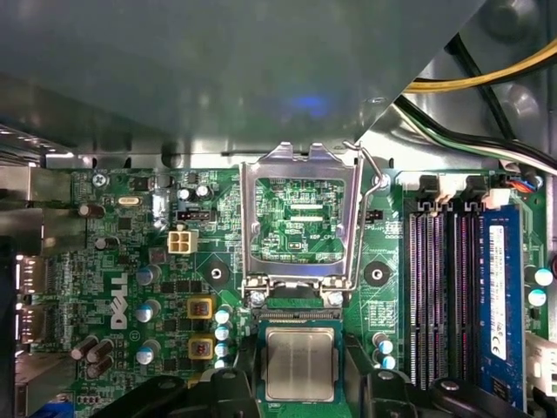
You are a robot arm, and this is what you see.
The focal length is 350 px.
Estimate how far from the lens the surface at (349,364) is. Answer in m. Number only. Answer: 0.131
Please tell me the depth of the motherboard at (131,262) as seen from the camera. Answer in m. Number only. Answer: 0.163
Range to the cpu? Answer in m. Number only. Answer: 0.151
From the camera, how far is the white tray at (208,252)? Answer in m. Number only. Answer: not visible
